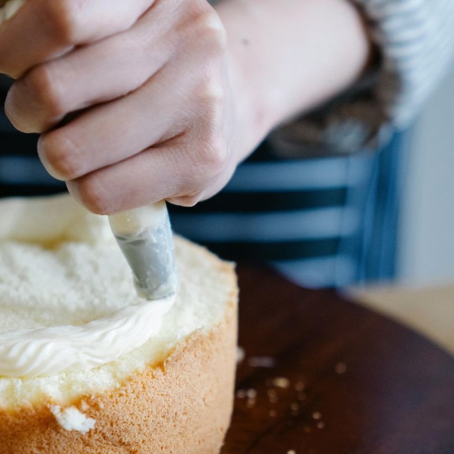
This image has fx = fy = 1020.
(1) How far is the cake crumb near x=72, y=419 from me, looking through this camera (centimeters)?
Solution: 34.0 cm.
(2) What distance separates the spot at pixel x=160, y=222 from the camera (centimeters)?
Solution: 35.6 cm.
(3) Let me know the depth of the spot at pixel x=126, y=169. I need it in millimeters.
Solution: 322 mm.
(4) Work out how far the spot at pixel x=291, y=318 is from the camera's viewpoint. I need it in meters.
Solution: 0.510 m.
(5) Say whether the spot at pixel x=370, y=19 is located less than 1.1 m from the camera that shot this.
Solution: Yep.
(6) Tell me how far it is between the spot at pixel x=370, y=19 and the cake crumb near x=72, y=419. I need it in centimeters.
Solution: 25.5 cm.
